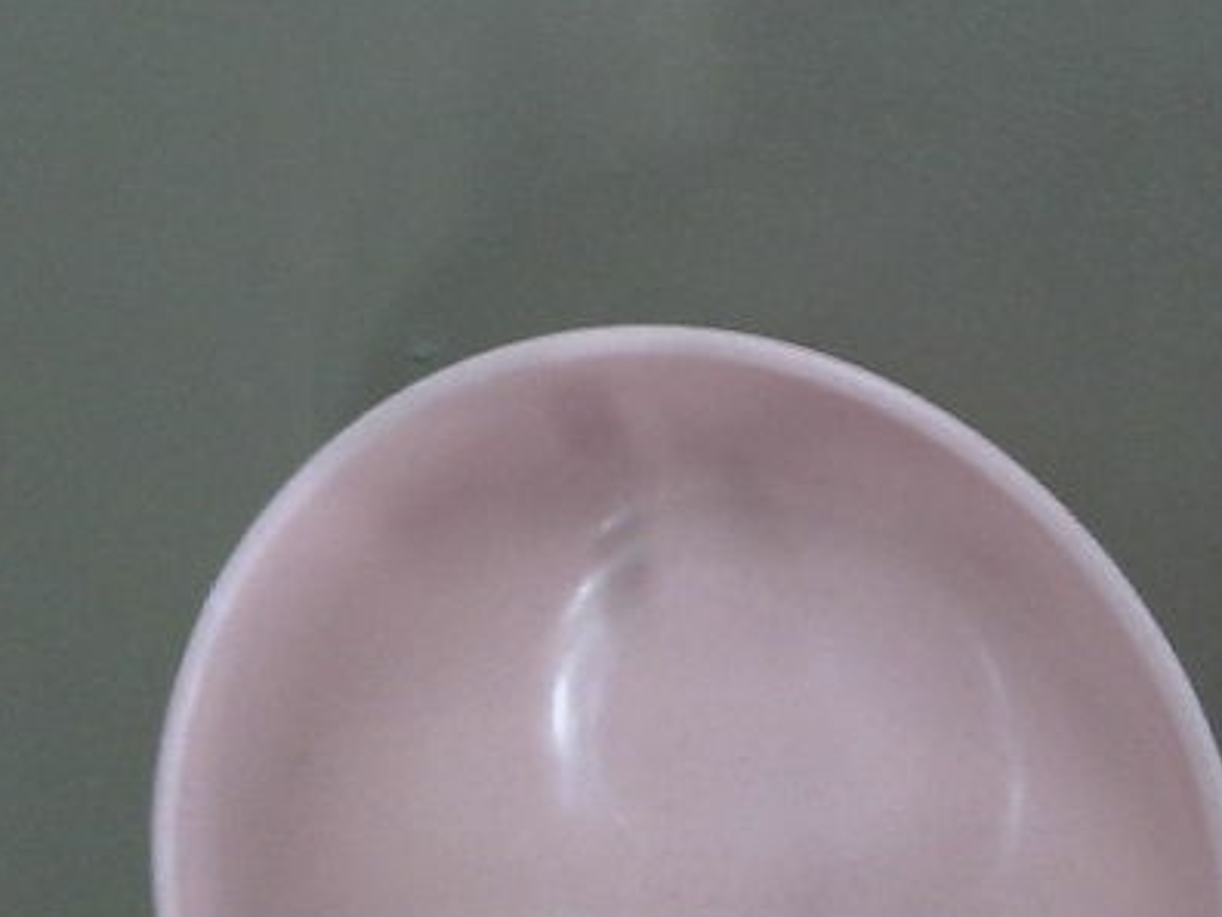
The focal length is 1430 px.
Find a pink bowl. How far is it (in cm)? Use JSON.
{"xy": [655, 665], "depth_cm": 22.3}
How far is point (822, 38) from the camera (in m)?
0.22
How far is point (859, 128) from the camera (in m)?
0.22
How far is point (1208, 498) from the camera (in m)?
0.21
